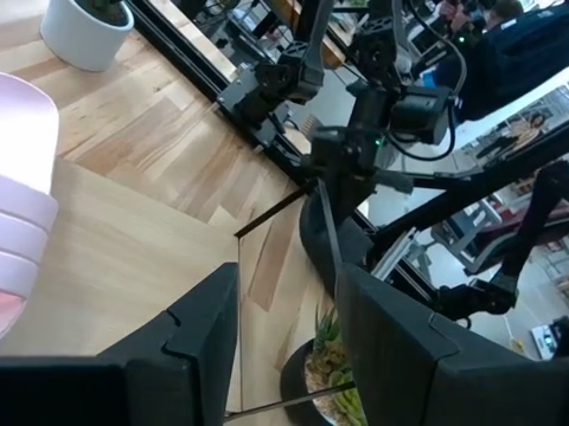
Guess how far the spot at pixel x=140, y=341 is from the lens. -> 62 millimeters
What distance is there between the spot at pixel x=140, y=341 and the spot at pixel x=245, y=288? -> 447 millimeters
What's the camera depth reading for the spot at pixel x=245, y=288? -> 501 millimeters
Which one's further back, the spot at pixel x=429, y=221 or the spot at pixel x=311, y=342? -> the spot at pixel x=429, y=221
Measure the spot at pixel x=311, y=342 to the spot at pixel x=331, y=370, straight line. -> 39 millimeters
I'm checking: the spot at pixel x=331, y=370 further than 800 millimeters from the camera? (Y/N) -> N
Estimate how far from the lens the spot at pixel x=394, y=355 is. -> 70 millimeters
